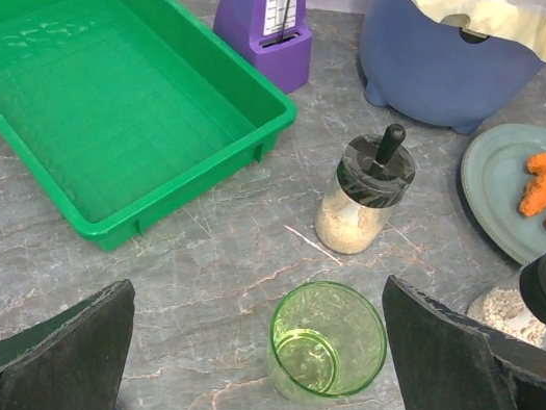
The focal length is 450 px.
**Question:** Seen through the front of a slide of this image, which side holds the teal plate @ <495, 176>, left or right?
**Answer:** right

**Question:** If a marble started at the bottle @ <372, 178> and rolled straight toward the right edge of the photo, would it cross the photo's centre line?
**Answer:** no

